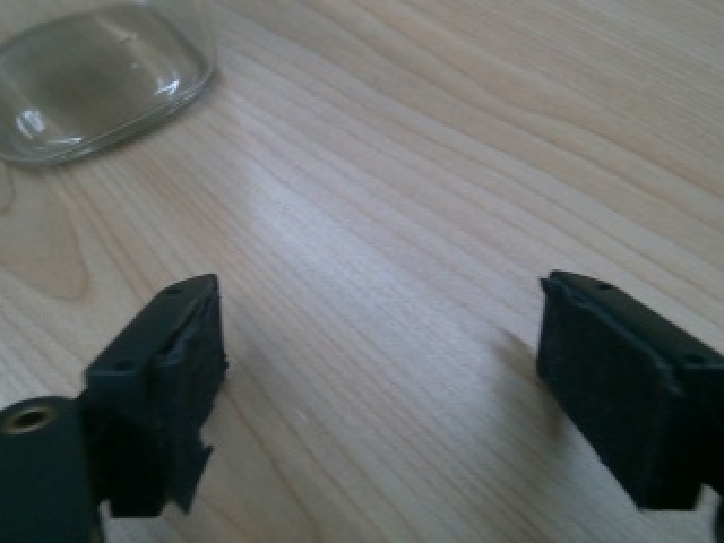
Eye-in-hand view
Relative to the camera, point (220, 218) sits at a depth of 12.7 cm.
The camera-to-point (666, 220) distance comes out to 13.2 cm.
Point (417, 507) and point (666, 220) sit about 9.8 cm from each other.
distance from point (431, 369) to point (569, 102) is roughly 9.9 cm
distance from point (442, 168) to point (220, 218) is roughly 6.2 cm
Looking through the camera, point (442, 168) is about 13.8 cm away.
